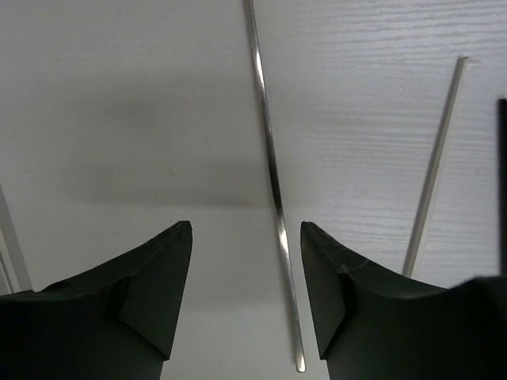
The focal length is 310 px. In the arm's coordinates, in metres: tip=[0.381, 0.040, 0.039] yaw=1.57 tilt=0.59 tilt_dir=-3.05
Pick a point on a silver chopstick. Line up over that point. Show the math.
Silver chopstick: pixel (272, 182)
Where the gripper would land: (248, 209)
Gap right in the picture ~ 0.014 m
Gap up in the picture ~ 0.016 m
Picture right, in the arm's axes = (cos(yaw), sin(yaw)) = (cos(1.57), sin(1.57)) = (0.001, 1.000)
Picture up, in the arm's axes = (-sin(yaw), cos(yaw)) = (-1.000, 0.001)
Move = gap right * picture right + gap up * picture up = 0.014 * (0.001, 1.000) + 0.016 * (-1.000, 0.001) = (-0.016, 0.014) m
Target = tip + move = (0.381, 0.040) + (-0.016, 0.014) = (0.365, 0.054) m
Length of the move = sqrt((-0.016)**2 + 0.014**2) = 0.021 m
Lined up to begin with (within 0.02 m)? 0.021 >= 0.02, so no
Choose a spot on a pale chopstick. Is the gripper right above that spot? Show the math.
Pale chopstick: pixel (432, 182)
Where the gripper would land: (248, 209)
Gap right in the picture ~ 0.098 m
Gap up in the picture ~ 0.016 m
Picture right, in the arm's axes = (cos(yaw), sin(yaw)) = (cos(1.57), sin(1.57)) = (0.001, 1.000)
Picture up, in the arm's axes = (-sin(yaw), cos(yaw)) = (-1.000, 0.001)
Move = gap right * picture right + gap up * picture up = 0.098 * (0.001, 1.000) + 0.016 * (-1.000, 0.001) = (-0.016, 0.098) m
Target = tip + move = (0.381, 0.040) + (-0.016, 0.098) = (0.365, 0.138) m
Length of the move = sqrt((-0.016)**2 + 0.098**2) = 0.099 m
Lined up (within 0.02 m)? 0.099 >= 0.02, so no
